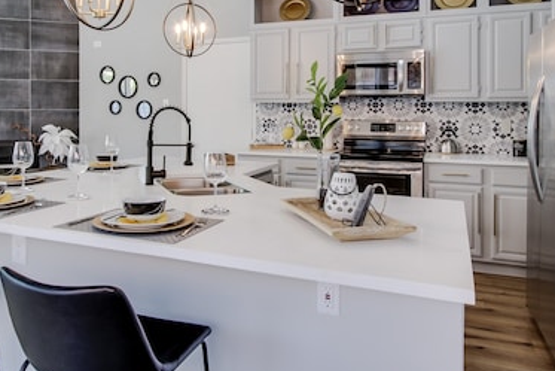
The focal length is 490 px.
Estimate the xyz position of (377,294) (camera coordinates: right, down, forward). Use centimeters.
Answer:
(29, 32, 152)

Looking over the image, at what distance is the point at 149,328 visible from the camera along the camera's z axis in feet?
5.21

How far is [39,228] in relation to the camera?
158 centimetres

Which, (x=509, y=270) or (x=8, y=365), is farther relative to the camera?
(x=509, y=270)

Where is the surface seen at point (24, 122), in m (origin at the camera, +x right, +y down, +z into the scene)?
(-3.26, -0.80, 5.98)

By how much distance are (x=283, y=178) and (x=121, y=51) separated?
9.59 feet

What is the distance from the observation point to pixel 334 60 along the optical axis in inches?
179

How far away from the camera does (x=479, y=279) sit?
4.01 m

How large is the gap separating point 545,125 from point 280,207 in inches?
63.7

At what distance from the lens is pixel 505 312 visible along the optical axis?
11.2 ft

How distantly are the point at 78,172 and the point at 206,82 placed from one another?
365cm

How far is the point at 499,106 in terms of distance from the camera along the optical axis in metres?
4.47

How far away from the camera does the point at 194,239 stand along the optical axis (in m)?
1.49

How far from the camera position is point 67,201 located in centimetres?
205

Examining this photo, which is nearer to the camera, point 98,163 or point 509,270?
point 98,163

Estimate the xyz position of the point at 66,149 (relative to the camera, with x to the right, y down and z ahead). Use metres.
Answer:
(-2.57, -0.43, 5.70)

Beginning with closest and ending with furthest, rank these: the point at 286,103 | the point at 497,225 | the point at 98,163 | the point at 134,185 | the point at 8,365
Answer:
1. the point at 8,365
2. the point at 134,185
3. the point at 98,163
4. the point at 497,225
5. the point at 286,103

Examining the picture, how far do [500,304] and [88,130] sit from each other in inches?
196

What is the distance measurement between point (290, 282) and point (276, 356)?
10.2 inches

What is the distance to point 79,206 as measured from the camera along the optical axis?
6.44ft

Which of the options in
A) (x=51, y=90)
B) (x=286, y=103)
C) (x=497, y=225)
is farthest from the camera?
(x=51, y=90)

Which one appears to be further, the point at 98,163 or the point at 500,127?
the point at 500,127

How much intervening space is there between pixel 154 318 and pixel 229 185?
3.29ft
